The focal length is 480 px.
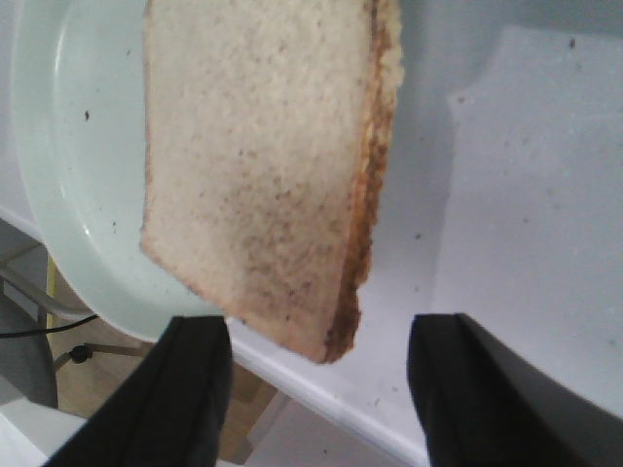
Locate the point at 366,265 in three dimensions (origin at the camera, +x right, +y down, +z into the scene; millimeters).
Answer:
(16, 12, 134)

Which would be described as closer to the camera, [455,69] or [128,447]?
[128,447]

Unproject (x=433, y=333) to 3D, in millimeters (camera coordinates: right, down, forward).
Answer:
(28, 24, 106)

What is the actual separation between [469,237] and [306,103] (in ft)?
0.215

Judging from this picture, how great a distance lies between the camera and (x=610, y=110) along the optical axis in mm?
126

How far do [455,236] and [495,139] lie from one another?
32 millimetres

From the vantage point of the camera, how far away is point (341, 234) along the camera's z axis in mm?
129

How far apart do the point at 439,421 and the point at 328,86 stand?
0.279 feet

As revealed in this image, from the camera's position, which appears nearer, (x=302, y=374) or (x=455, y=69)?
(x=455, y=69)

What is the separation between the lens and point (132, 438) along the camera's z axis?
0.272ft

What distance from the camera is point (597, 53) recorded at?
0.126 meters

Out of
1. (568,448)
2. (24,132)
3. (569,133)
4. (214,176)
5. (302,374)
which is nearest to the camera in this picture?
(568,448)

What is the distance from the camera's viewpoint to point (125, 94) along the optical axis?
225 mm

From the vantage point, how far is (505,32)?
0.138m

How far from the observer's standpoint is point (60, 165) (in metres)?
0.258

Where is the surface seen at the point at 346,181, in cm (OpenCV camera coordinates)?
(1.0, -1.1, 12.7)

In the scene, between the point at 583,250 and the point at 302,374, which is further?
the point at 302,374

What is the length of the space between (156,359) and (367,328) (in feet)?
0.289

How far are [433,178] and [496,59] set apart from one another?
0.039 metres

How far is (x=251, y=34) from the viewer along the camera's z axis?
5.66 inches

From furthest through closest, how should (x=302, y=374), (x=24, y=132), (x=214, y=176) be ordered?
(x=24, y=132)
(x=302, y=374)
(x=214, y=176)

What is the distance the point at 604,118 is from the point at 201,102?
120 mm

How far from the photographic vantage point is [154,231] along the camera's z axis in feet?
0.629
